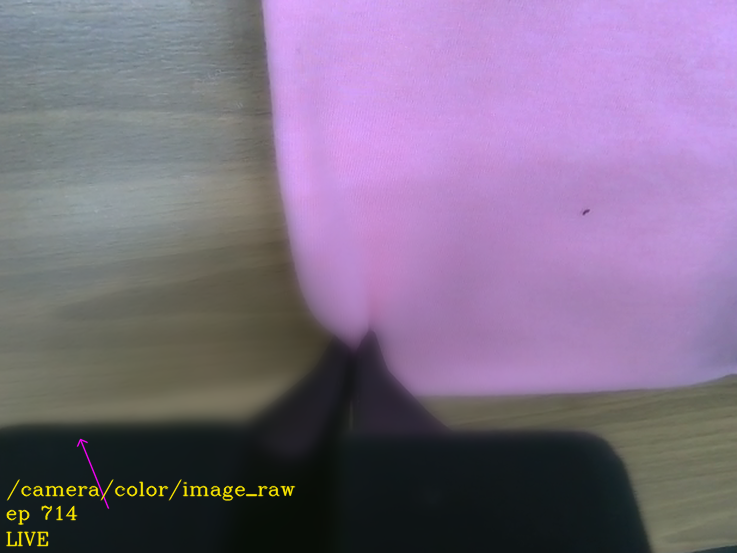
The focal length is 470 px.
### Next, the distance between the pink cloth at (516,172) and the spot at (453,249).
2.8cm

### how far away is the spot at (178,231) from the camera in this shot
12.8cm

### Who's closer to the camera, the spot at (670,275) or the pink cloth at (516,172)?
the pink cloth at (516,172)

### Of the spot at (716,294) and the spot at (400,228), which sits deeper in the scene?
the spot at (716,294)

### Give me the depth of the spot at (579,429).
18.8cm

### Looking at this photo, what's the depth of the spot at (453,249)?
13.9cm

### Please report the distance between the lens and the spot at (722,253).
15.0cm

